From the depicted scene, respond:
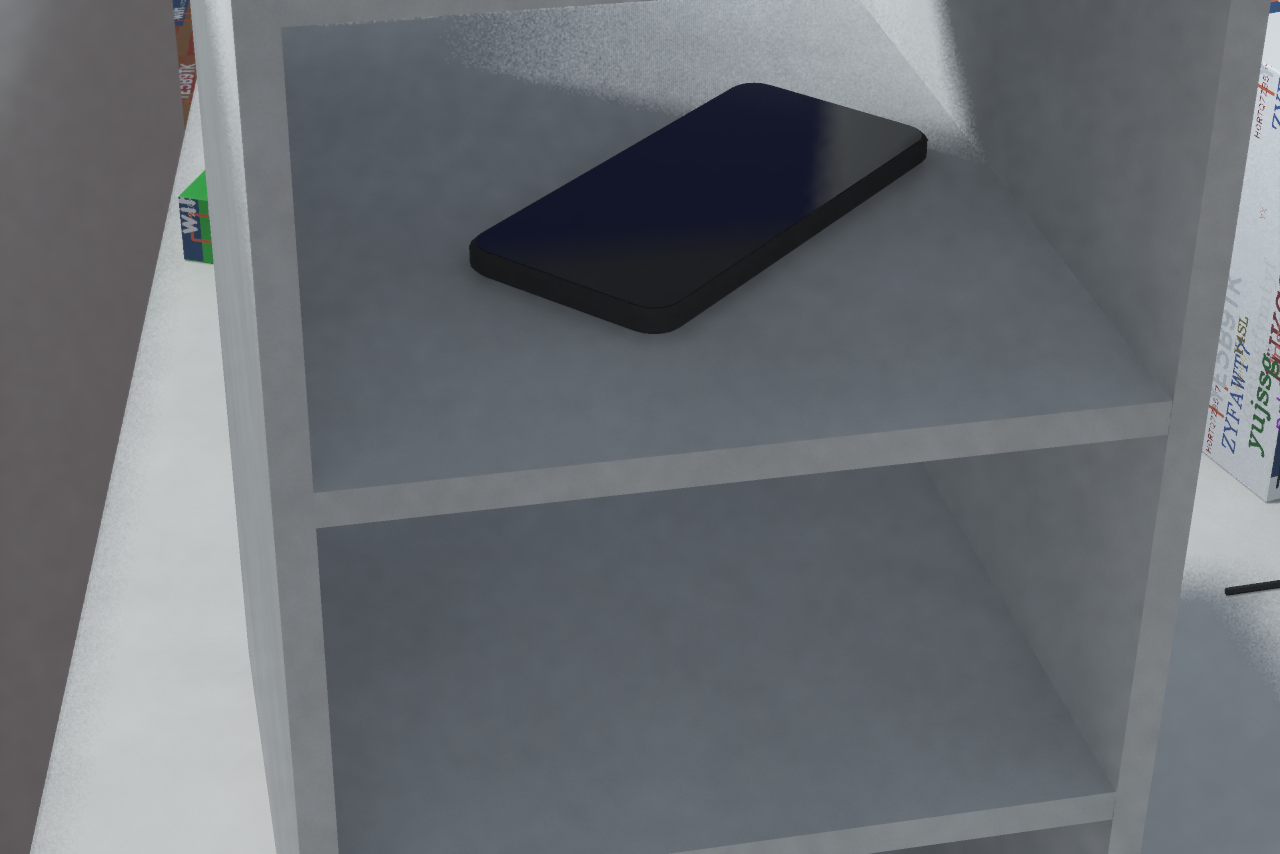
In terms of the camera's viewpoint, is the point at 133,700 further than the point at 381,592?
Yes

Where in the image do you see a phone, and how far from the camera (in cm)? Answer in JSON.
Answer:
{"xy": [697, 206], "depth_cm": 73.3}

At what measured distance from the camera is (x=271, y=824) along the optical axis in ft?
3.046

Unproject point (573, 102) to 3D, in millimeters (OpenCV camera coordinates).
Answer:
(-22, -108, 817)

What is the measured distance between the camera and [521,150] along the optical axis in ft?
2.574

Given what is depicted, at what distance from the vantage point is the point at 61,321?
5.296 ft

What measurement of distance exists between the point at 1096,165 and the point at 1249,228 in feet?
1.393

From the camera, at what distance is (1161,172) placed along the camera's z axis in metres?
0.647

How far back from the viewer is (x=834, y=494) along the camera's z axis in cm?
86.1

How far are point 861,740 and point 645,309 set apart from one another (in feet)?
0.516

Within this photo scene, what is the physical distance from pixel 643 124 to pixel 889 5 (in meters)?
0.116

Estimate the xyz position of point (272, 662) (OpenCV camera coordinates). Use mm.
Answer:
(-109, 70, 729)

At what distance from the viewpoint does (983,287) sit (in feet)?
2.327

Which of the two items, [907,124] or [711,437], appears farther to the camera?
[907,124]

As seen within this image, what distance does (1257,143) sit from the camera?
1.073 m

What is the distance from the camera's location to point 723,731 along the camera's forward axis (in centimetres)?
74.8

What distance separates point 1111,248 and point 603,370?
0.147 metres

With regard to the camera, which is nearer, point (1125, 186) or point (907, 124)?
point (1125, 186)
